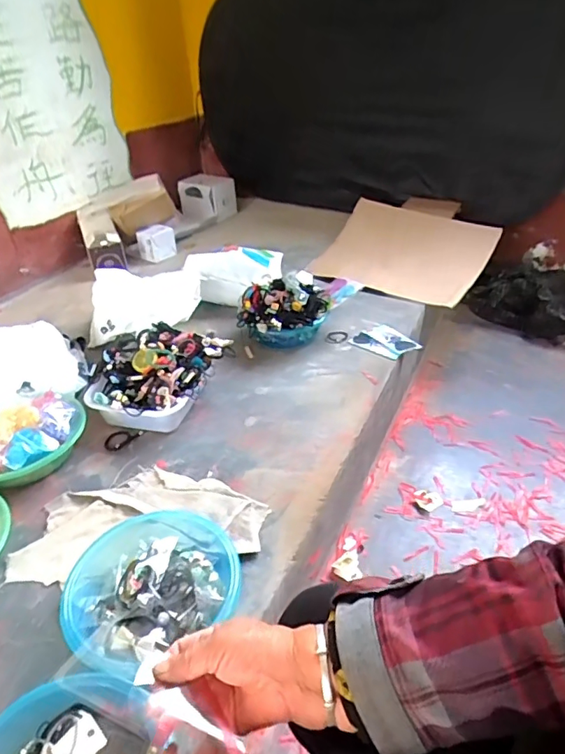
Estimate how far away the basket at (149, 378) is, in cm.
106.4
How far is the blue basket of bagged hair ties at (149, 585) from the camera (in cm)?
70.2
